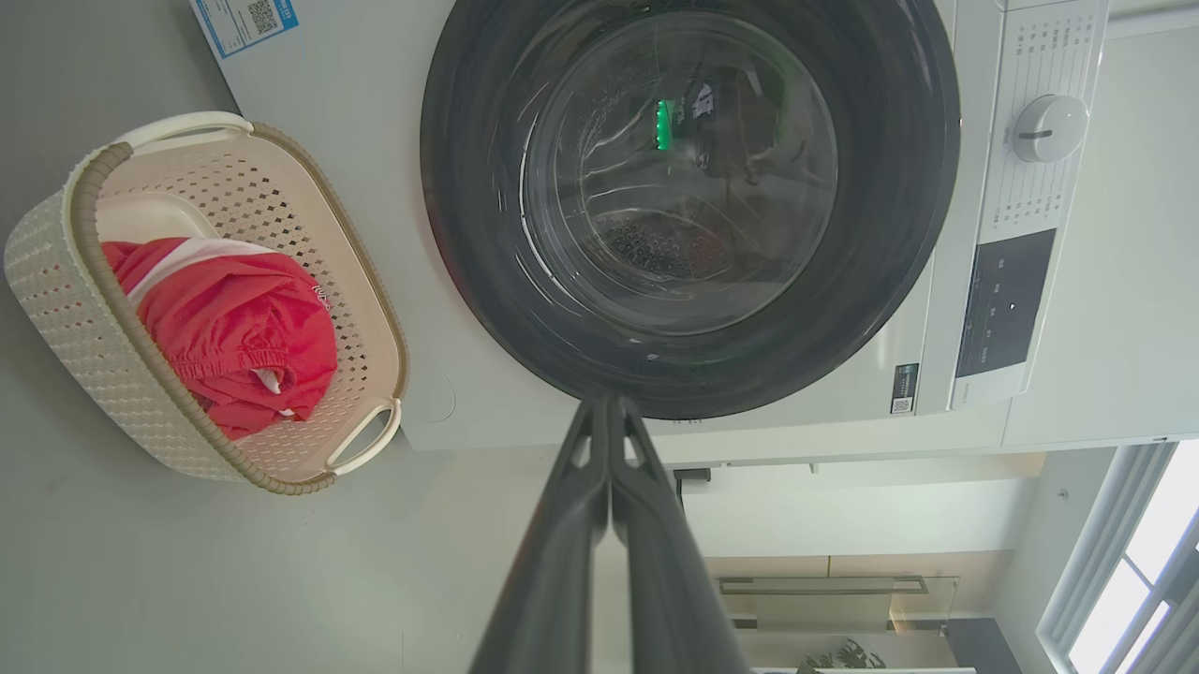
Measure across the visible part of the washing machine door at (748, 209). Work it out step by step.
Actual size ≈ 45.9 cm
Edge pixels: (427, 209), (947, 209)
Size in the image = 947 − 427 = 520 px
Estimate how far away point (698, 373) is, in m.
0.49
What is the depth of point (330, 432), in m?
0.43
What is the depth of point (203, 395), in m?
0.36
